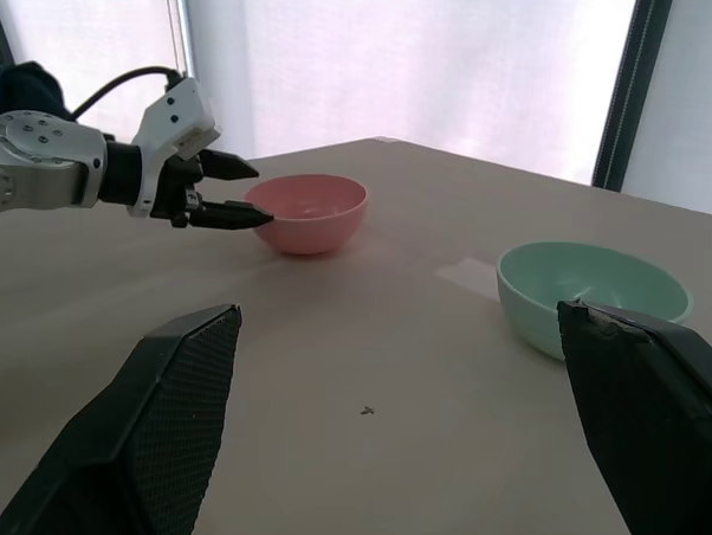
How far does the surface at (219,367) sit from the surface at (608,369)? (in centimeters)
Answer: 7.0 cm
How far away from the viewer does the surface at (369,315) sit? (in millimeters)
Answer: 376 mm
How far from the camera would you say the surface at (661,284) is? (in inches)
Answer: 13.1 in
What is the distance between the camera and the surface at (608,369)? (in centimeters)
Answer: 7.9 cm
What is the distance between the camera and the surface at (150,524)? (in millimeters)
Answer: 62 mm
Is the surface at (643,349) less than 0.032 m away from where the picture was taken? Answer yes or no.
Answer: no
